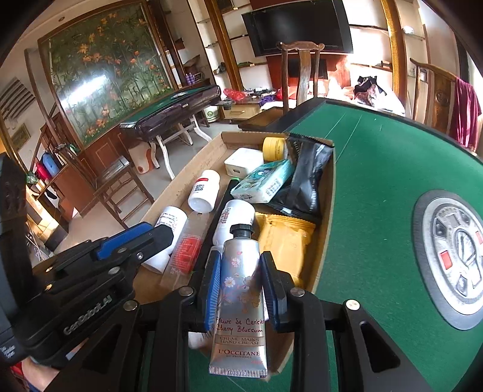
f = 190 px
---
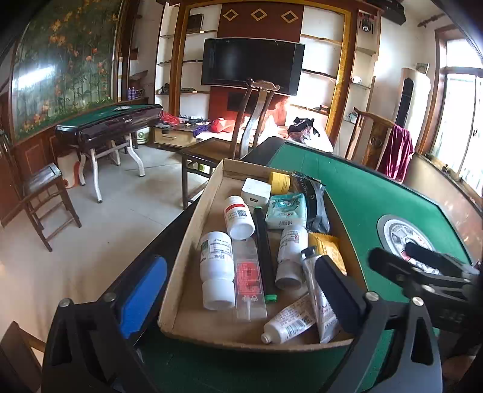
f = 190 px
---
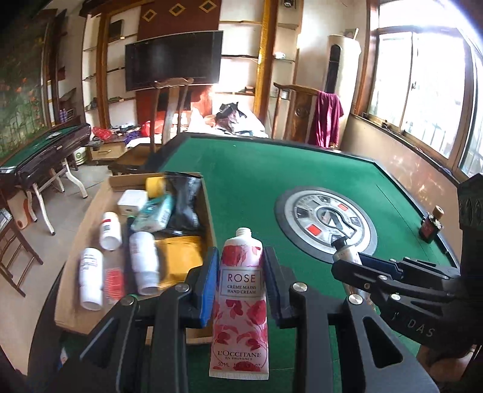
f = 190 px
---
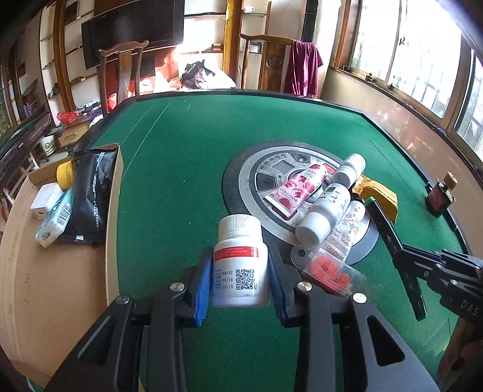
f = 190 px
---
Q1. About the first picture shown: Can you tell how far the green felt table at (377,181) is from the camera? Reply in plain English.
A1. The green felt table at (377,181) lies at roughly 217 mm from the camera.

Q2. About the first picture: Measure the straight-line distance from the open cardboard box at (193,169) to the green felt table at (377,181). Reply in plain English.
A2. The Euclidean distance from the open cardboard box at (193,169) to the green felt table at (377,181) measures 286 mm.

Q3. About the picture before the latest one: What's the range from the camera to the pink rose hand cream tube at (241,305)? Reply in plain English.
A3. The estimated depth of the pink rose hand cream tube at (241,305) from the camera is 94 mm.

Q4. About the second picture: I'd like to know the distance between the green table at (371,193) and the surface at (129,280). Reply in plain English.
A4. The segment joining the green table at (371,193) and the surface at (129,280) has a length of 559 mm.

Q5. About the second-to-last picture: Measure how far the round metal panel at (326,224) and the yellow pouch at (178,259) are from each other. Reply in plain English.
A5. A straight line from the round metal panel at (326,224) to the yellow pouch at (178,259) would be 264 mm long.

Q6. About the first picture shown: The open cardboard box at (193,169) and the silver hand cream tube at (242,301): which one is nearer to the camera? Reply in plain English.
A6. Checking the open cardboard box at (193,169) against the silver hand cream tube at (242,301), the one with less depth is the silver hand cream tube.

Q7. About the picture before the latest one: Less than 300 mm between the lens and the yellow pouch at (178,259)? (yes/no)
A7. Yes

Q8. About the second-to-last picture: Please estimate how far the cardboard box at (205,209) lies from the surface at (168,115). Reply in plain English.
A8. Going straight from the cardboard box at (205,209) to the surface at (168,115) covers 907 mm.

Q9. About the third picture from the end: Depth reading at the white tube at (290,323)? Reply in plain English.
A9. The white tube at (290,323) has a depth from the camera of 137 mm.

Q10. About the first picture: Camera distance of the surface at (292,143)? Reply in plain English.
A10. The camera sees the surface at (292,143) at a depth of 237 mm.

